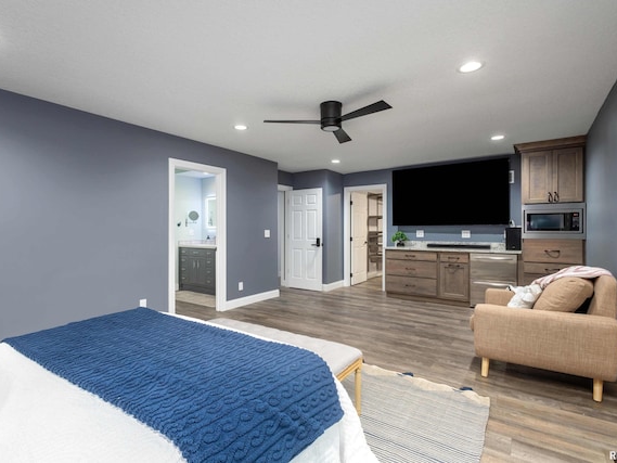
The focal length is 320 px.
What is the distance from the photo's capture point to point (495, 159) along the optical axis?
17.7 ft

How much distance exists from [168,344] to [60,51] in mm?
2108

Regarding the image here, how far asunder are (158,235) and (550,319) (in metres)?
3.93

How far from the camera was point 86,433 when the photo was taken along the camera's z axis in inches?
35.8

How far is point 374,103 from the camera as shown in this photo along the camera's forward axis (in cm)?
276

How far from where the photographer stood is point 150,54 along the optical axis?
2175mm

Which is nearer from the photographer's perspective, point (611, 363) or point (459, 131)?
point (611, 363)

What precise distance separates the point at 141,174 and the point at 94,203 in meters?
0.63

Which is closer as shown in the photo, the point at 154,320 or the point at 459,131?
the point at 154,320

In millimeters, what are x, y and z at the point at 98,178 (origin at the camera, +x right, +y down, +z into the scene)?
(-2215, -559, 3299)

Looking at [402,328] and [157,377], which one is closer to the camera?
[157,377]

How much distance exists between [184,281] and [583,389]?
593 centimetres

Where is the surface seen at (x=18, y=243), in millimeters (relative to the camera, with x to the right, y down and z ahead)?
(-2572, 106, 2761)

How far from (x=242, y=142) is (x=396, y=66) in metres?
2.56

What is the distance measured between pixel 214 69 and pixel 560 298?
3.19 meters

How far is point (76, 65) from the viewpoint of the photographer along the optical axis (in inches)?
90.6

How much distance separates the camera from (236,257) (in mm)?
4985

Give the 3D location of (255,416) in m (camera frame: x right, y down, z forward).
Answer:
(-0.17, 0.60, 1.04)

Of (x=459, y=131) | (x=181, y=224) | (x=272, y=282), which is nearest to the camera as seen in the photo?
(x=459, y=131)

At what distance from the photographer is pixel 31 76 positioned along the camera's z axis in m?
2.45

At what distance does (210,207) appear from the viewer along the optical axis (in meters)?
7.19

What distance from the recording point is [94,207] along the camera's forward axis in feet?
10.7

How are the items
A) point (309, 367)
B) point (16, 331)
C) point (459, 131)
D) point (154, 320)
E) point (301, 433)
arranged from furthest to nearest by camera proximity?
1. point (459, 131)
2. point (16, 331)
3. point (154, 320)
4. point (309, 367)
5. point (301, 433)
